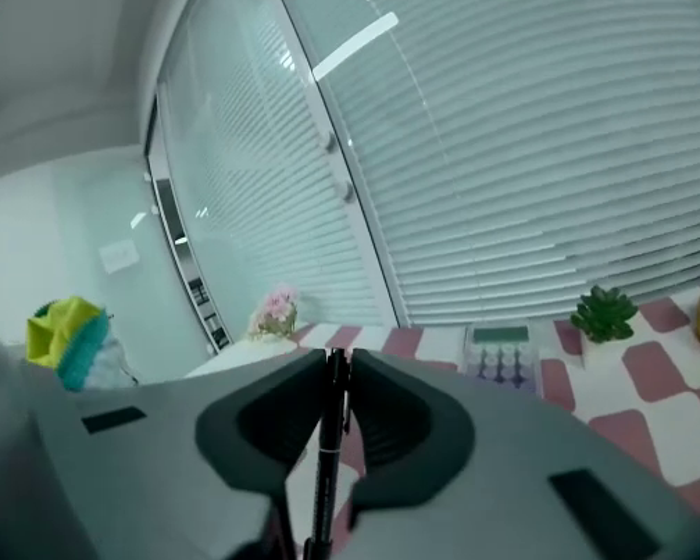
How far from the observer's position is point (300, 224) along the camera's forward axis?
1.521 ft

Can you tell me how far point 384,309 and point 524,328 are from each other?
235 millimetres

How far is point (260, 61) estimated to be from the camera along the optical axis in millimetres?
324

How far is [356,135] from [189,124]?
847 millimetres

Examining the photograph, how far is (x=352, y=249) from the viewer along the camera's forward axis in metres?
0.41

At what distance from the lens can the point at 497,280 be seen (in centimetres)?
29.3

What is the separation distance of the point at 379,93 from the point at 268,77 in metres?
0.30

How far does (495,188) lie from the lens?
244 millimetres

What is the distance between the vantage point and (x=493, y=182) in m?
0.24

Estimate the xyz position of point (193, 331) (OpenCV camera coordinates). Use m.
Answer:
(-1.383, 0.497, 1.614)

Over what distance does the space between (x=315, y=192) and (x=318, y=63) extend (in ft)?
0.86

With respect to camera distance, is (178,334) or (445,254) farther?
(178,334)

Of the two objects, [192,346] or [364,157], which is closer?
[364,157]

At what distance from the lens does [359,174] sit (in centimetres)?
33.9

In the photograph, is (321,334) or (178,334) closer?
(321,334)

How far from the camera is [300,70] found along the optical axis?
277mm

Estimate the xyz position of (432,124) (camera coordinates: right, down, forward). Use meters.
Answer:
(0.125, -0.225, 0.247)
